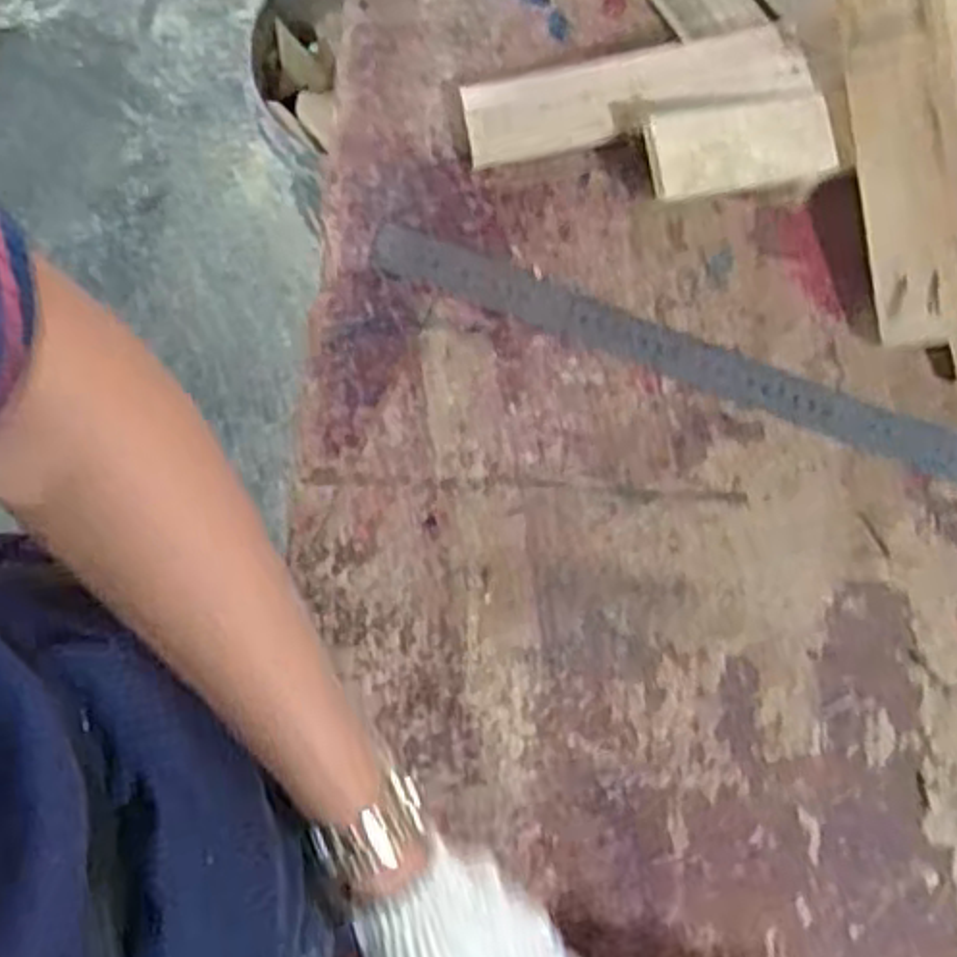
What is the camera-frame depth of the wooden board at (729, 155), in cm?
64.6
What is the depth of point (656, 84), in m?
0.655
